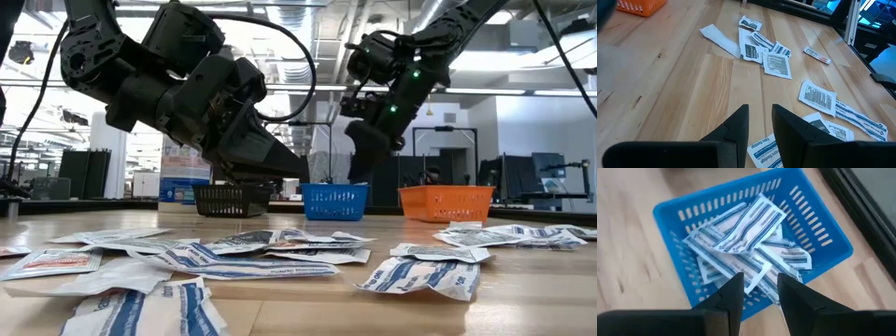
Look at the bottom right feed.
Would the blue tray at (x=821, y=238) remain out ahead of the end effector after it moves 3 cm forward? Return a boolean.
True
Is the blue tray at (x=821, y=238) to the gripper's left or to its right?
Right for the blue tray at (x=821, y=238).
